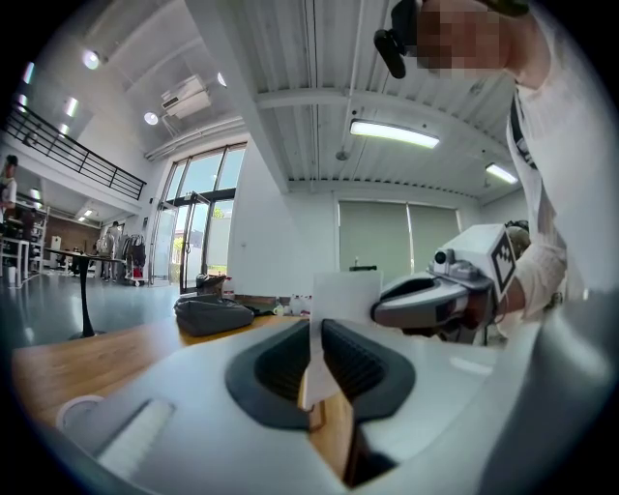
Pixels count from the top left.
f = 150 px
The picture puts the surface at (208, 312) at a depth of 1.6 ft.
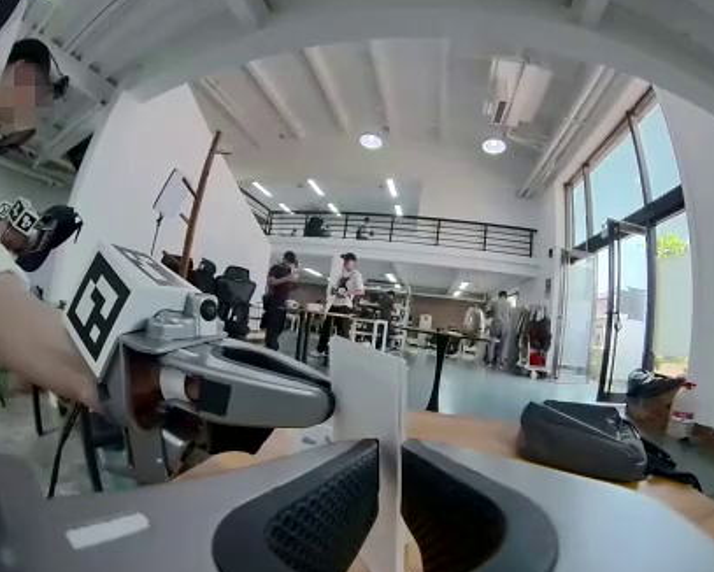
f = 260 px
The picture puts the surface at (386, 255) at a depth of 21.0 ft.
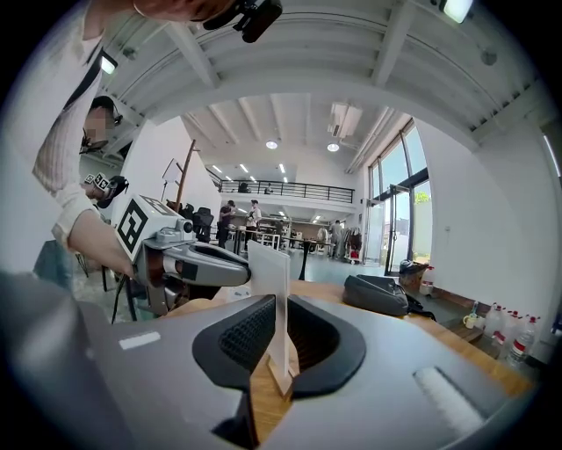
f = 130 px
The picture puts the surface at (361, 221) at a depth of 16.9 ft.
